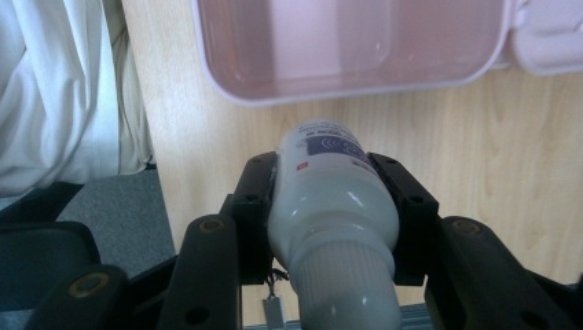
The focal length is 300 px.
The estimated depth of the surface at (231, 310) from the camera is 1.9 inches.
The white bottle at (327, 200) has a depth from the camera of 2.6 inches.
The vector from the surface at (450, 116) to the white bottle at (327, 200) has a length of 11.3 inches.
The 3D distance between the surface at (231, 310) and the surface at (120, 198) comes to 39.0 inches.
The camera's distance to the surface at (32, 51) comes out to 9.5 inches.
